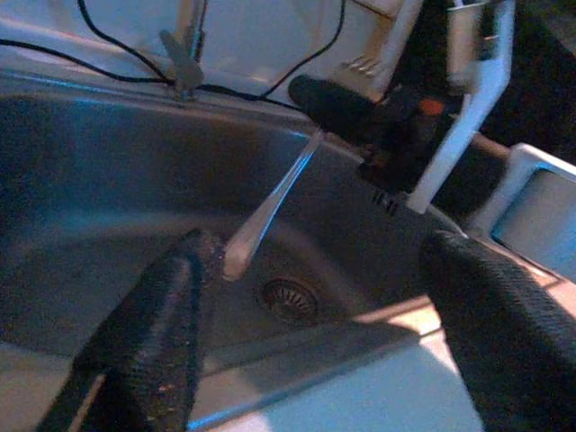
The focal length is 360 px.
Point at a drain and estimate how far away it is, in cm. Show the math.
Location: (289, 299)
Edges: (259, 301), (317, 301)
Size in pixels = 317 - 259 = 58 px
Actual size ≈ 8.4 cm
Distance = focal length · actual size / size in pixels = 360 · 8.4 / 58 = 52.1 cm
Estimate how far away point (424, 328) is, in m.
0.217
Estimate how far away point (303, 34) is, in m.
0.572
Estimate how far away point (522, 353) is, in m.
0.063
